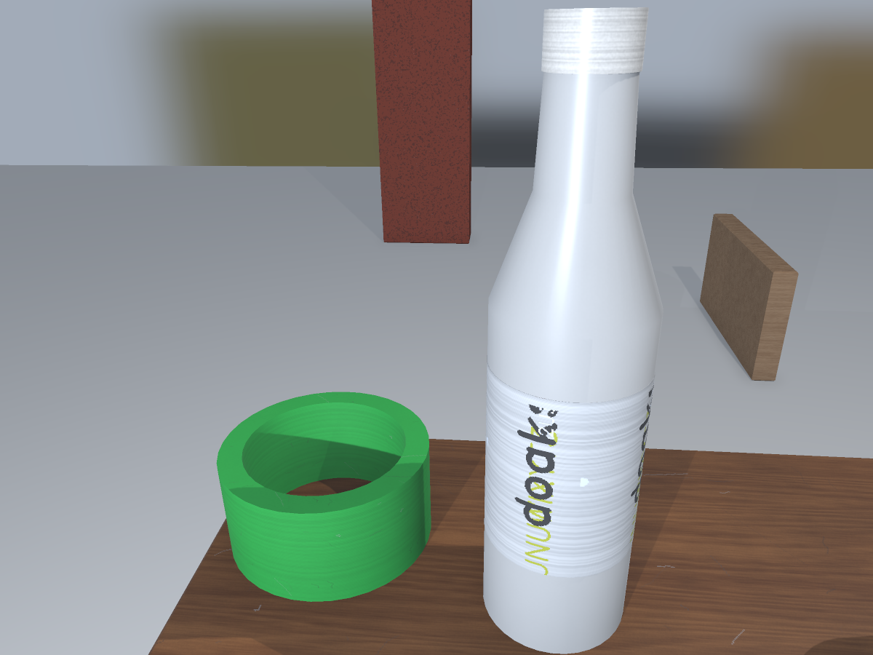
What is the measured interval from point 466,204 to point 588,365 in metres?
2.791

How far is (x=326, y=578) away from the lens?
0.943 ft

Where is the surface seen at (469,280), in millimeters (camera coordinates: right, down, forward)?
(128, -181, 2603)

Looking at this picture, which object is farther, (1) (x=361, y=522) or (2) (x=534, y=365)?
(1) (x=361, y=522)

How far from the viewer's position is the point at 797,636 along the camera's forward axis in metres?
0.273

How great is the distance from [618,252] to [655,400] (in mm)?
1661

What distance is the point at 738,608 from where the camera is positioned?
0.286 metres

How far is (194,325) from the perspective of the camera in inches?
88.82

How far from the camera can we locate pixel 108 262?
112.97 inches

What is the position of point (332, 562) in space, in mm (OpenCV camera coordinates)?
(-44, 99, 285)

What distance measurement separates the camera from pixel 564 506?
0.237 metres

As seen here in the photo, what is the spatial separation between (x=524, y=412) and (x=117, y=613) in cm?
118.9

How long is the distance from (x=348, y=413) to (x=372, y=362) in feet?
5.398

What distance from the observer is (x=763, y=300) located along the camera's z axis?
70.36 inches

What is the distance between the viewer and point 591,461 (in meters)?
0.229

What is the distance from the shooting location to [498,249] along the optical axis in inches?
115.72

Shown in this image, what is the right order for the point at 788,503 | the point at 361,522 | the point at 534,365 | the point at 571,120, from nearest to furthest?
the point at 571,120 < the point at 534,365 < the point at 361,522 < the point at 788,503

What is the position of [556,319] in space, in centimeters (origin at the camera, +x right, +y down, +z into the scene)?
(3.7, -0.2, 21.1)

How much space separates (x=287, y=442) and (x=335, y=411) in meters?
0.029

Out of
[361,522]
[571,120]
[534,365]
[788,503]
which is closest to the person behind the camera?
[571,120]

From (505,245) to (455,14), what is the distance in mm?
958

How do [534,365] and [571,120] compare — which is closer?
[571,120]
